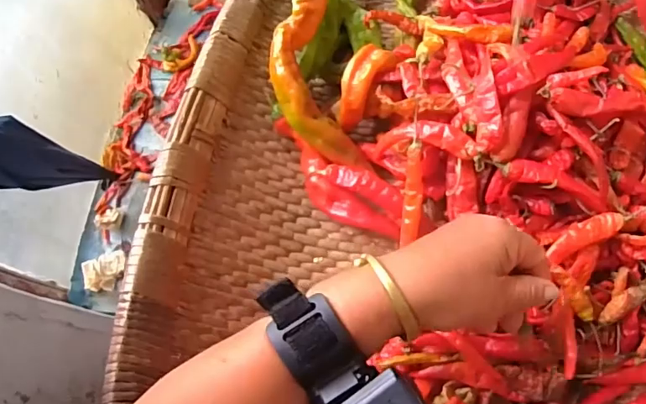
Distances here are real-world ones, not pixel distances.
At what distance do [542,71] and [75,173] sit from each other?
700 mm

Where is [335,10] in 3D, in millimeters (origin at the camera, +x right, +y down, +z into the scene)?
(4, -179, 466)

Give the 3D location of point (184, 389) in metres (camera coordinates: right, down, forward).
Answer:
(-0.075, 0.091, 0.247)

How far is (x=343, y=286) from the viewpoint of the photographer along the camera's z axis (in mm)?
263

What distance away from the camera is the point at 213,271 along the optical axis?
1.309 ft

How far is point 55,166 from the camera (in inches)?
28.64

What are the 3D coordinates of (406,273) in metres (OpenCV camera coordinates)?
(0.042, 0.036, 0.260)

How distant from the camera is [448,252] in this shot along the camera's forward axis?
264 mm

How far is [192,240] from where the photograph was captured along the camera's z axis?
0.389m

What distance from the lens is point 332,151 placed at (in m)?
0.431

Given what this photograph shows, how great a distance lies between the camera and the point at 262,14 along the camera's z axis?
0.482 m

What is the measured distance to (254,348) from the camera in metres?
0.254

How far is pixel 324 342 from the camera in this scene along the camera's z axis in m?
0.249
